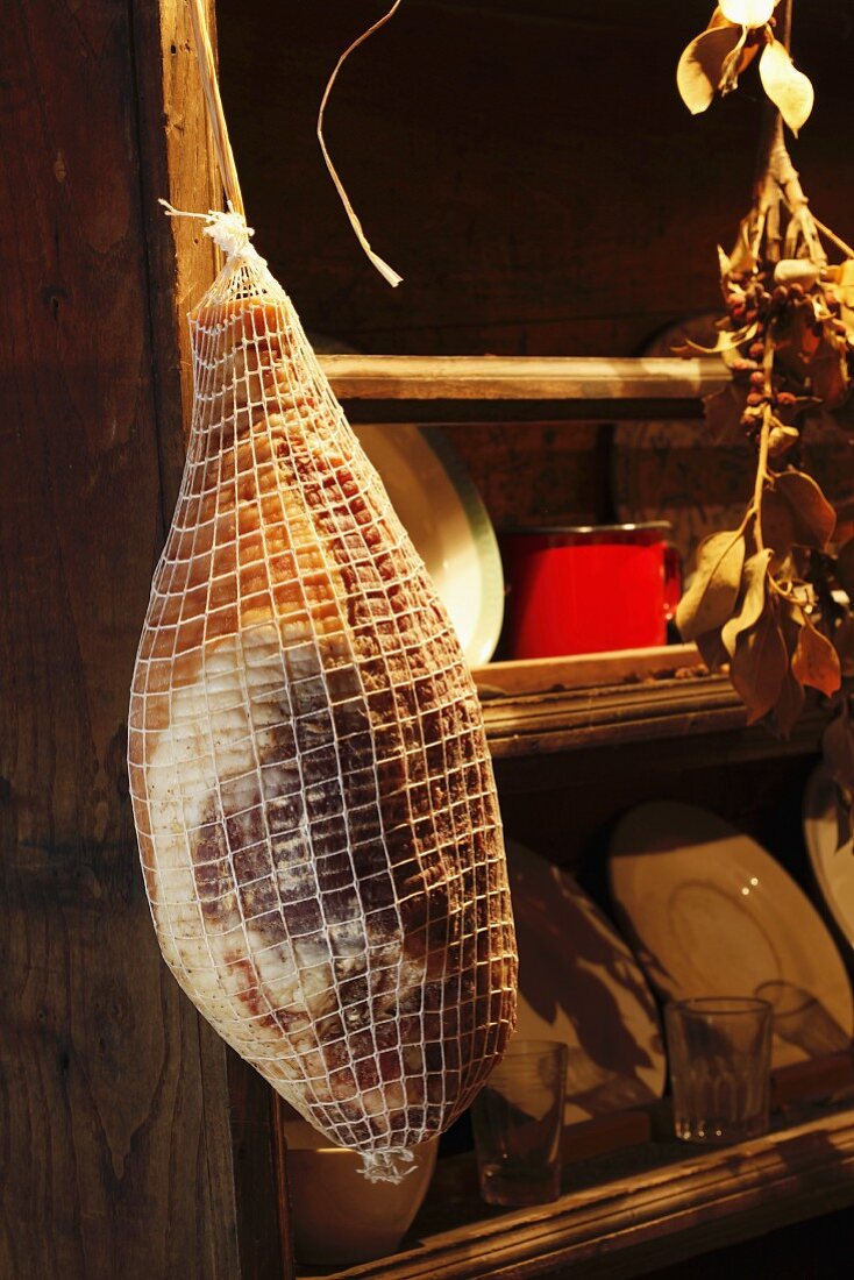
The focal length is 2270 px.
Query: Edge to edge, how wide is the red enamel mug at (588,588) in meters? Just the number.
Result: 0.13
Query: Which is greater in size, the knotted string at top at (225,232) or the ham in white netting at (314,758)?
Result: ham in white netting
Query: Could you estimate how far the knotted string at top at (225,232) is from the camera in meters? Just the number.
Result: 1.16
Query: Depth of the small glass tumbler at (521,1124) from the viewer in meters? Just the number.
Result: 1.56
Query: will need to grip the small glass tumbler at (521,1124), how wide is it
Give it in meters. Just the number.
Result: 0.06
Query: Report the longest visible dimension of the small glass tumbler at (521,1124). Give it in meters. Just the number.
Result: 0.11
